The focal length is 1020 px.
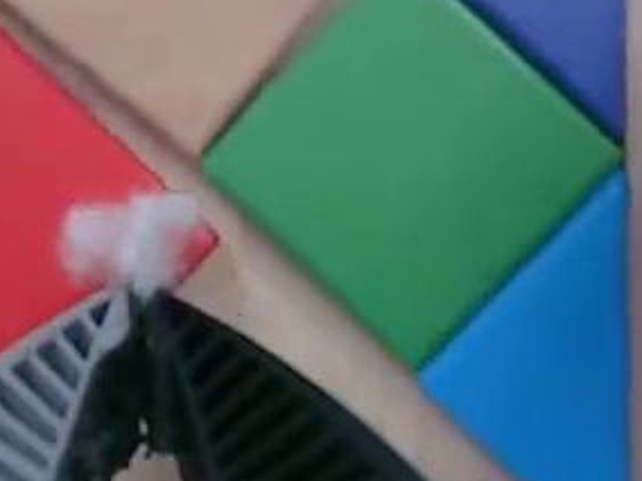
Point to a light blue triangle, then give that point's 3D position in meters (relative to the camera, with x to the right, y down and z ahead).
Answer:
(541, 364), at (0.026, 0.014, 0.127)

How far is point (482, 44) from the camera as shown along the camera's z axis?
0.120 meters

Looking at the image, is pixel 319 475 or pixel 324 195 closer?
pixel 319 475

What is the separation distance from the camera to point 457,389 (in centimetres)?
12.7

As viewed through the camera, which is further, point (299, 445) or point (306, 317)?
point (306, 317)

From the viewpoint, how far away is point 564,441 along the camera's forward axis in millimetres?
129

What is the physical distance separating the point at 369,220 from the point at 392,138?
10mm

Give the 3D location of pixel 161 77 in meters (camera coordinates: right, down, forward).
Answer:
(-0.019, -0.020, 0.121)

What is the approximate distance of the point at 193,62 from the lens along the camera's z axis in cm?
12.1

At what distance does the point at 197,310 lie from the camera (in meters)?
0.122

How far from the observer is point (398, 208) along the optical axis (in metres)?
0.123

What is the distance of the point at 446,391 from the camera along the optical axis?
12.7 cm

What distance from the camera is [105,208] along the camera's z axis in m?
0.123

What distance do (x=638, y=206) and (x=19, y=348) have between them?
7.2 cm

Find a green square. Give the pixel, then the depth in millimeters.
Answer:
[405, 161], 122 millimeters

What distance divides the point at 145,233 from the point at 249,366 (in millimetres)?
21

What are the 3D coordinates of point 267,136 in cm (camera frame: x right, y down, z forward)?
(-0.6, -1.2, 12.2)

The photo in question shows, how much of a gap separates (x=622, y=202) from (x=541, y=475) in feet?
0.112
